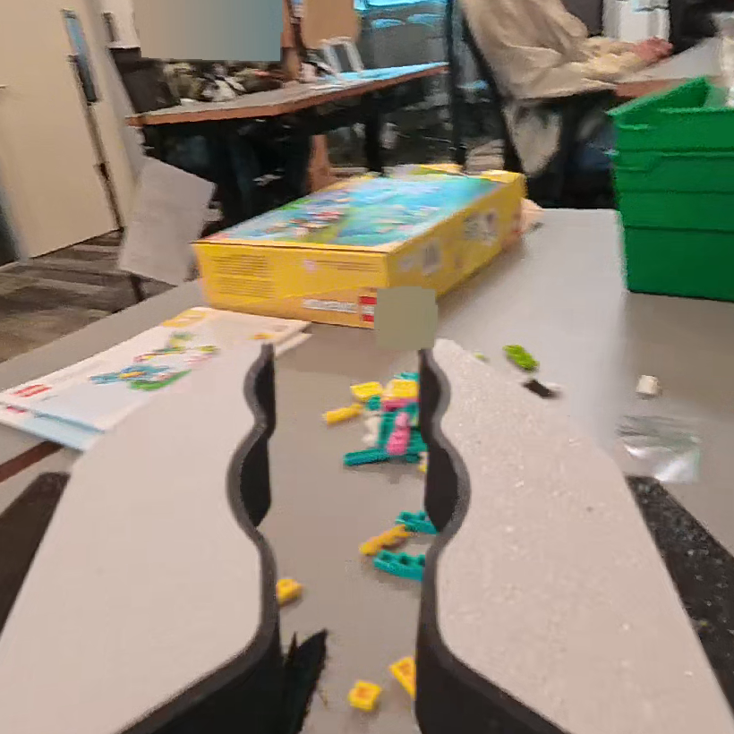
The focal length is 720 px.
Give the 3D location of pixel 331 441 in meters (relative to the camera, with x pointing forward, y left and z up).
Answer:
(0.399, 0.020, -0.044)

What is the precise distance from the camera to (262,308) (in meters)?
0.60

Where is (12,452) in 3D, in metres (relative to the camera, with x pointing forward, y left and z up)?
(0.427, 0.214, -0.054)

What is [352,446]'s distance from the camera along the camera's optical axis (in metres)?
0.39

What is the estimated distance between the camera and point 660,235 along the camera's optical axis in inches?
20.44

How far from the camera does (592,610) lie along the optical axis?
7.5 centimetres

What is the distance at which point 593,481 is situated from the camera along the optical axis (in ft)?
0.31

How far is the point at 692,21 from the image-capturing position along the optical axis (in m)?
2.87

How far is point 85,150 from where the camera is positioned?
429.3 centimetres

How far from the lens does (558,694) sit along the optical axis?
0.218ft

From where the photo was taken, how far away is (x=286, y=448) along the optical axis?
0.40 m
